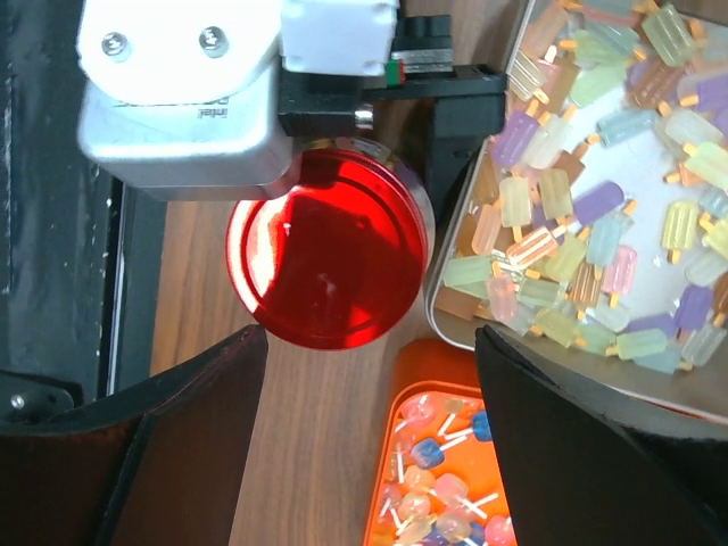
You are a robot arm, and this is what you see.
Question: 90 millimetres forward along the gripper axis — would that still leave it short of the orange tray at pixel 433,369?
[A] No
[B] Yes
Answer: [A]

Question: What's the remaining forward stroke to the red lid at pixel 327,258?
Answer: 1.0 centimetres

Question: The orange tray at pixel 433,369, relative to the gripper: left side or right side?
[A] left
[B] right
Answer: [B]

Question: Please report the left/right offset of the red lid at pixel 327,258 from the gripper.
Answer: left by 1.3 centimetres

